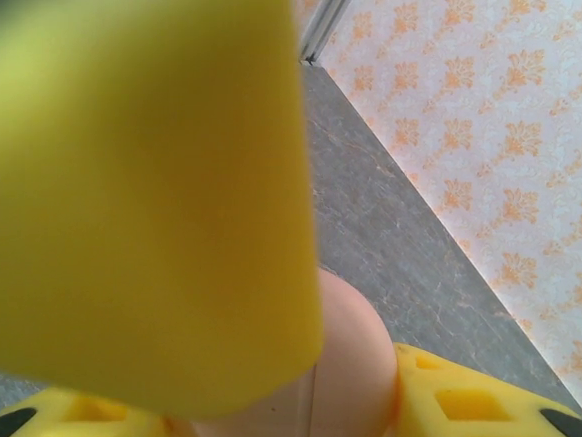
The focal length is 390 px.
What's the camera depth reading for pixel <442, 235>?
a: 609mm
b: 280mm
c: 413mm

a

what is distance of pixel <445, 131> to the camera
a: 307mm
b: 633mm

b

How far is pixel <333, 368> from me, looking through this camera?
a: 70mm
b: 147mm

a

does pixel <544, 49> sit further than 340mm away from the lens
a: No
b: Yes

b

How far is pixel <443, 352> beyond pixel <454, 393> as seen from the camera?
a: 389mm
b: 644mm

a

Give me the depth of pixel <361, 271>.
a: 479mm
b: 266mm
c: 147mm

a

